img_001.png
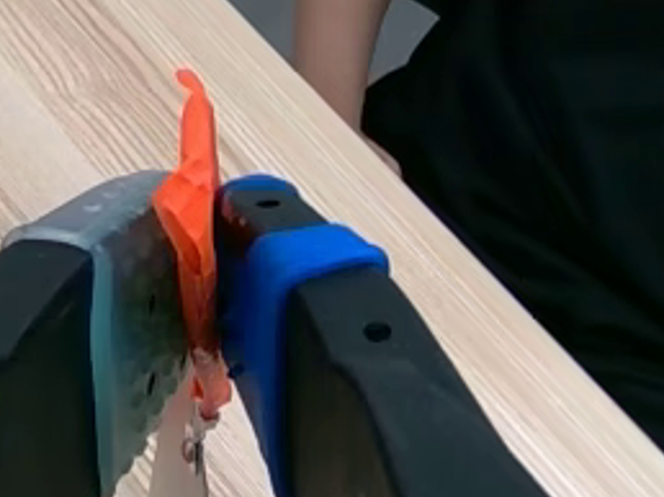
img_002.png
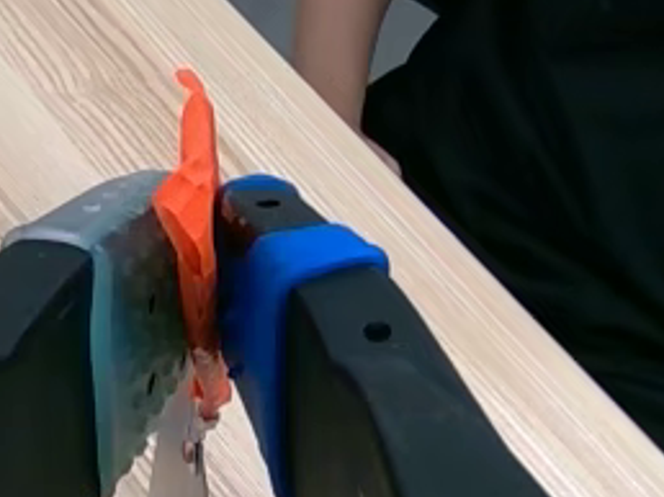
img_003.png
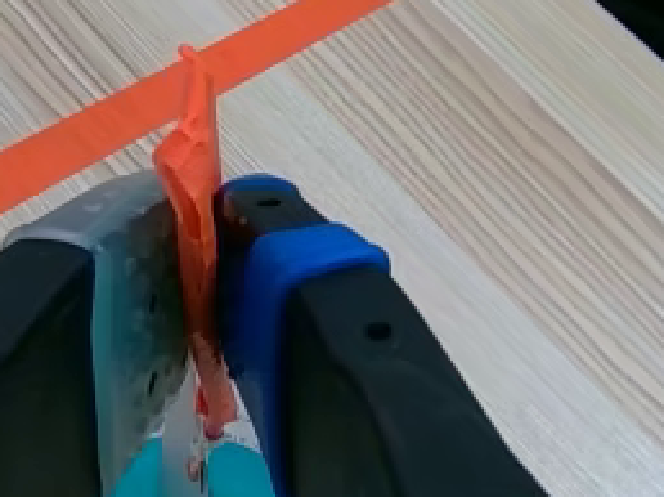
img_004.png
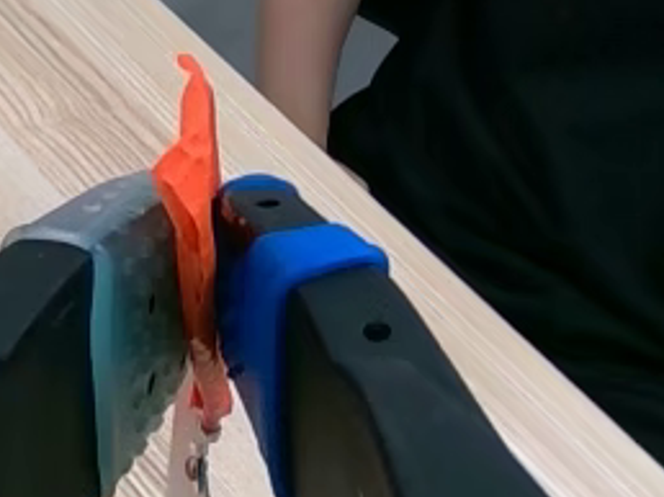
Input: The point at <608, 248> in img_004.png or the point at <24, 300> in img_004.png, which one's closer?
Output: the point at <24, 300> in img_004.png
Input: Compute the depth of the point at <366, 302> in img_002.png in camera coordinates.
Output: 0.096 m
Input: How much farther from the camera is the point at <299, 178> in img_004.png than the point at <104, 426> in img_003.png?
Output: 0.469 m
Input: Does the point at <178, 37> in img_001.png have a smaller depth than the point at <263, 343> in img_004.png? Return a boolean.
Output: false
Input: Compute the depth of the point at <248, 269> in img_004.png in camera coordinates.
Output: 0.112 m
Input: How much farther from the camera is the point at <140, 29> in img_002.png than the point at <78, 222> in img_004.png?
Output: 0.479 m
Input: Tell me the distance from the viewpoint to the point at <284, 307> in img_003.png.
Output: 0.102 m
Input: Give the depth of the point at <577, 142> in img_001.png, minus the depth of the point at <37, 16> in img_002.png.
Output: 0.116 m
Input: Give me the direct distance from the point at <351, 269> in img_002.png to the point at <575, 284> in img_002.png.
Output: 0.631 m
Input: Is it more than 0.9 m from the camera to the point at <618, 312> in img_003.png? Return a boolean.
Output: false
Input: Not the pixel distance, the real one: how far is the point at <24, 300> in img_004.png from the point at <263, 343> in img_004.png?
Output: 0.027 m
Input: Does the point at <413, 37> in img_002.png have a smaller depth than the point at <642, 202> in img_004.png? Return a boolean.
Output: false
